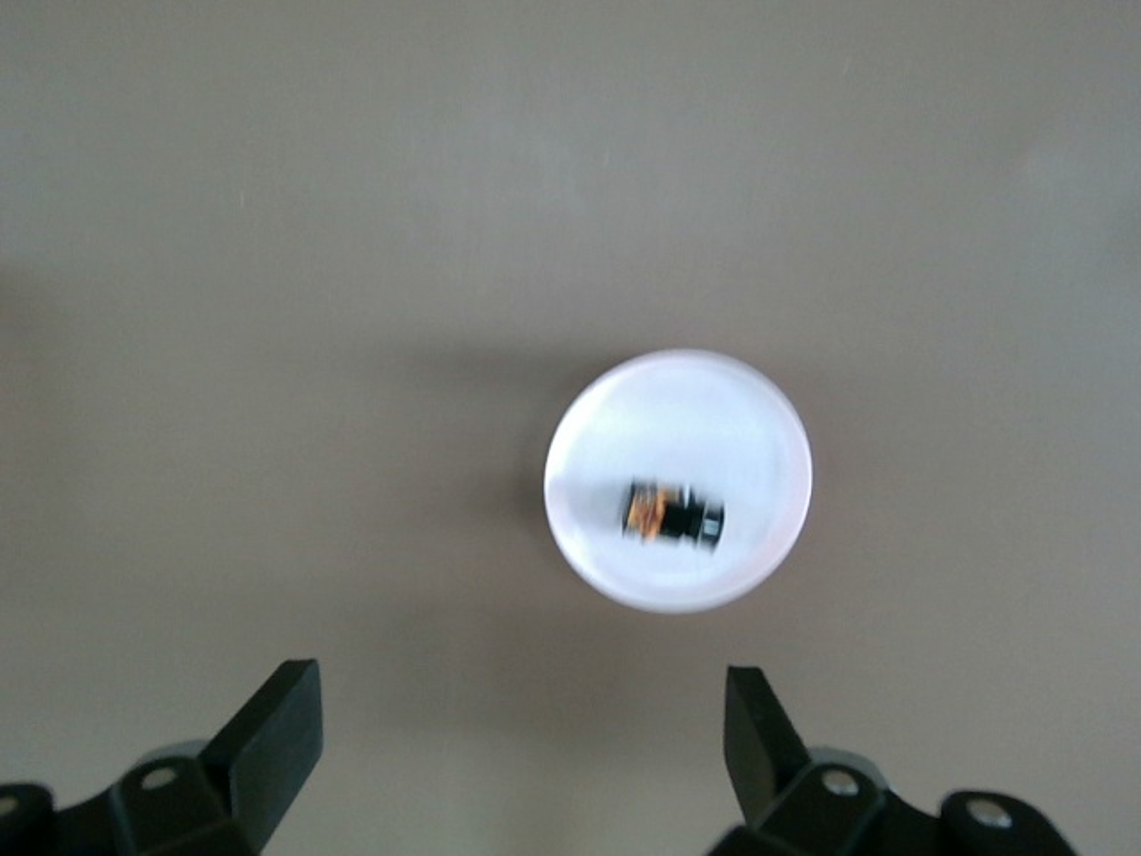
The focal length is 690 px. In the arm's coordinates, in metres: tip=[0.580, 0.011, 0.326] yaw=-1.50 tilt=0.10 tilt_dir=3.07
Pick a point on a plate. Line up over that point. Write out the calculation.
Plate: at (696, 423)
Where the gripper would land: (560, 422)
Gap right in the image ≈ 0.096 m
Gap up in the image ≈ -0.006 m
Image right, in the arm's axes = (cos(yaw), sin(yaw)) = (cos(-1.50), sin(-1.50)) = (0.071, -0.997)
Image up, in the arm's axes = (-sin(yaw), cos(yaw)) = (0.997, 0.071)
Move = gap right · image right + gap up · image up = 0.096 · (0.071, -0.997) + (-0.006) · (0.997, 0.071) = (0.001, -0.096) m
Goal = tip + move = (0.580, 0.011) + (0.001, -0.096) = (0.581, -0.085) m
Distance to move = √(0.001² + (-0.096)²) = 0.096 m
Lined up to begin with (within 0.02 m)? 0.096 ≥ 0.02, so no
